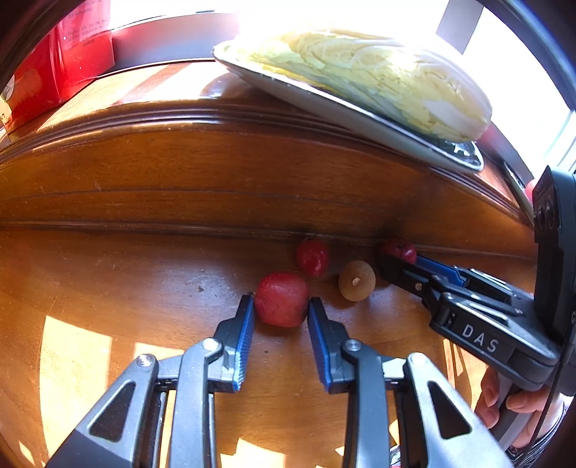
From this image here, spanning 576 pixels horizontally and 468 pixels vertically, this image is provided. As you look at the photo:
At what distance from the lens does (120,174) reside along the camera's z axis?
10.2 cm

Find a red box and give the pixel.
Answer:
(61,65)

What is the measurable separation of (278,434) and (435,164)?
162 millimetres

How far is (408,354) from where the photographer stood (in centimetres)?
13.7

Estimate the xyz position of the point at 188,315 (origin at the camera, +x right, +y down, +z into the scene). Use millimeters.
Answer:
(-57, 44, 126)

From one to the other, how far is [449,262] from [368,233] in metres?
0.127

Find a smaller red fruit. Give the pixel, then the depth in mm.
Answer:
(312, 257), 147 mm

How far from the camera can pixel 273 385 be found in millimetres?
115

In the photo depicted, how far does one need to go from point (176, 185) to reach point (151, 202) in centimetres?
2.7

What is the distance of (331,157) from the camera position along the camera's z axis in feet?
0.345

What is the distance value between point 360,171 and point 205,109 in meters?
0.088

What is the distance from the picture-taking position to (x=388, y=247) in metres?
0.152

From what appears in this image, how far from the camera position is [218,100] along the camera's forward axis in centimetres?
8.6

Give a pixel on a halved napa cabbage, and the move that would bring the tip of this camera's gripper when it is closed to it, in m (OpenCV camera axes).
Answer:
(378, 76), offset (0.043, -0.108, -0.063)

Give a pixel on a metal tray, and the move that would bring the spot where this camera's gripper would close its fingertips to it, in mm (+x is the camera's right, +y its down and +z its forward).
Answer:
[324, 97], offset (13, -77, -79)

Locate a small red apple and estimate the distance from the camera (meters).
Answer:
(283, 304), 0.112 meters

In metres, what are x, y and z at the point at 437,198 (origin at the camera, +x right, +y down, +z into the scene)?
(0.118, -0.035, 0.130)

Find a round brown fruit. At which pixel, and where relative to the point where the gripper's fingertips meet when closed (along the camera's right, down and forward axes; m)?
(356, 281), offset (0.052, -0.011, 0.008)

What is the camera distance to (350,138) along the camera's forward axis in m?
0.099

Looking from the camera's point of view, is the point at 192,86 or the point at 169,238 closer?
the point at 192,86

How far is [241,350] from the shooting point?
7.9 centimetres
